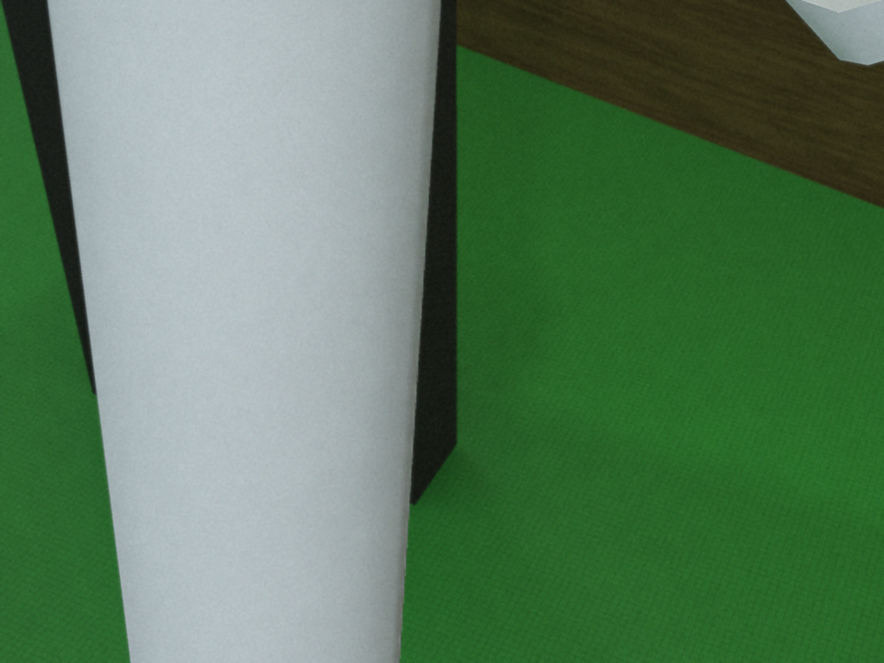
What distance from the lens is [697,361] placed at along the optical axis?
7.764ft

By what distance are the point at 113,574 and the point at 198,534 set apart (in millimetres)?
1829

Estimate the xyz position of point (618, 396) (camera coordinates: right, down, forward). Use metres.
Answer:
(0.313, 0.116, 2.291)

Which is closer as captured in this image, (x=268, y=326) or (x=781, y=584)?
(x=268, y=326)

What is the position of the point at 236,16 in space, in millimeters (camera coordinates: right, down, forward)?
(-28, -44, 179)

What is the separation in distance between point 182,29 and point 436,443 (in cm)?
192.9

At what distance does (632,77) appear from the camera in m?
3.050

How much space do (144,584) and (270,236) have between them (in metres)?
0.092

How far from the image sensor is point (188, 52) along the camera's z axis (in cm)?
18.2

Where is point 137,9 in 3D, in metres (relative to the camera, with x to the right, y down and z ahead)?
(-0.043, -0.045, 0.180)

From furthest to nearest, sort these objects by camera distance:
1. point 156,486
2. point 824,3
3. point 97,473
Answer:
point 97,473, point 824,3, point 156,486

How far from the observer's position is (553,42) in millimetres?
3163

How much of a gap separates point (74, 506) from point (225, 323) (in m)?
1.984

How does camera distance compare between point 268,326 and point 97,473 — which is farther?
point 97,473

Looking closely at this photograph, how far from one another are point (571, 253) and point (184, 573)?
242.2 cm

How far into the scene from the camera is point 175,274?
0.674ft

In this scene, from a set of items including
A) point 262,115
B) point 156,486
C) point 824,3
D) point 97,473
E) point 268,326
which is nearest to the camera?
point 262,115

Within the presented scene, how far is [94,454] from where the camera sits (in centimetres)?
218.6

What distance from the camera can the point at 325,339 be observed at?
8.52 inches

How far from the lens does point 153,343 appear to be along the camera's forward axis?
0.708ft

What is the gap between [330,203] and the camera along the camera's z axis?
20.1cm

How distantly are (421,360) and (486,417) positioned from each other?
35.1 centimetres

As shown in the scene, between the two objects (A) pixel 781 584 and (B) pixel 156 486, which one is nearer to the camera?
(B) pixel 156 486
